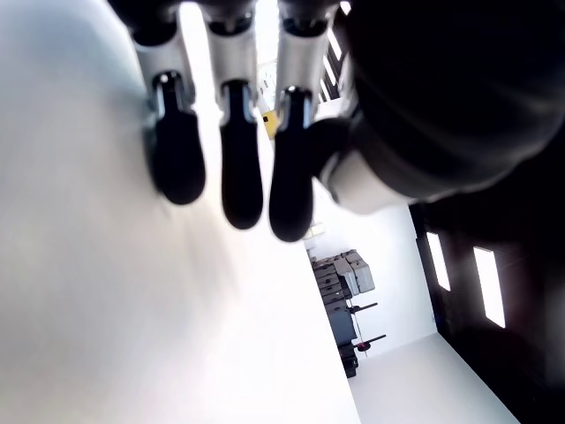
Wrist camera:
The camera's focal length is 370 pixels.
**Question:** how far is pixel (389, 264) from pixel (430, 320) in real life
Give it in meters. Round it. Tell me briefly.
**Answer:** As the crow flies, pixel (430, 320) to pixel (389, 264) is 0.9 m.

**Question:** Pixel (544, 283) or pixel (430, 320), farther from camera? Tell me briefly.
**Answer:** Of the pair pixel (544, 283) and pixel (430, 320), the one farther out is pixel (430, 320).

**Question:** is pixel (387, 331) further away than 2 m from cam
**Answer:** yes

**Question:** How far back from the lens is pixel (397, 283), in meters? Round it. Tell me briefly.
**Answer:** Pixel (397, 283) appears at a camera distance of 3.8 m.

**Question:** Compute the depth of pixel (389, 264) in camera coordinates. Give it in meters. Round it. Tell me briefly.
**Answer:** In camera coordinates, pixel (389, 264) has a depth of 3.8 m.

**Question:** does the camera sit more than 2 m from pixel (399, 245)
**Answer:** yes

**Question:** Less than 6 m between the lens and pixel (418, 320)?
**Answer:** yes

